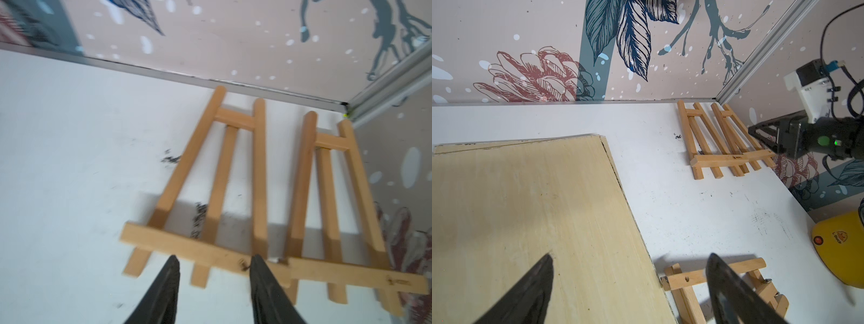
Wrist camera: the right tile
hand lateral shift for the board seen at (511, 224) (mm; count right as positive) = -174
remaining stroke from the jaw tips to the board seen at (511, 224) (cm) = 13.7
